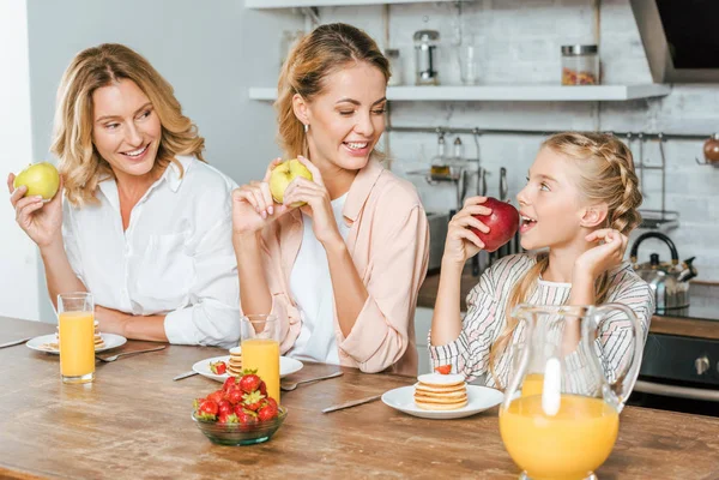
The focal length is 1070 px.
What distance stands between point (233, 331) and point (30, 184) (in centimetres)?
64

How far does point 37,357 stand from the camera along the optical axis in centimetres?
246

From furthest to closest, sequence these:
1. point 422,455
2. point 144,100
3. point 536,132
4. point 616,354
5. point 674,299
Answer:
point 536,132 > point 674,299 > point 144,100 > point 616,354 > point 422,455

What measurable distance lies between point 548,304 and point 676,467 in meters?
0.69

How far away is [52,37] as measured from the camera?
343 centimetres

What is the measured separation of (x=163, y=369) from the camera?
2.32 m

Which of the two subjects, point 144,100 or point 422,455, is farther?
point 144,100

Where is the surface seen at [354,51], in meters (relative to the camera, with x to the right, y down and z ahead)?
(-0.01, -0.44, 2.47)

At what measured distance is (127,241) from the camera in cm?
280

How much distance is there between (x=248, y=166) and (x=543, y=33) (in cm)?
128

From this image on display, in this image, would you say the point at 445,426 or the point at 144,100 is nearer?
the point at 445,426

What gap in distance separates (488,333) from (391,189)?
1.36ft

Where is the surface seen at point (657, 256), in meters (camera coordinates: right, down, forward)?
(0.95, 0.05, 3.43)

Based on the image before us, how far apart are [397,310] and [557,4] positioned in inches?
76.3

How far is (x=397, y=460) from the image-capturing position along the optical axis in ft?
5.53

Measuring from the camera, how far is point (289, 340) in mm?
2547

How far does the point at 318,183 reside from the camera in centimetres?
245

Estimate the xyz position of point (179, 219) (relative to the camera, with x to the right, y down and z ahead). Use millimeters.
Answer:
(-466, -54, 2768)

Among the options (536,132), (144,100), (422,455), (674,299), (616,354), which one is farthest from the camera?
(536,132)

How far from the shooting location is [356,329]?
2.37 m

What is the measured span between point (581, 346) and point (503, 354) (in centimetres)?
83

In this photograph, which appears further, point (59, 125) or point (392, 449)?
point (59, 125)

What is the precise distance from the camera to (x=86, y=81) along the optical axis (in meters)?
2.71
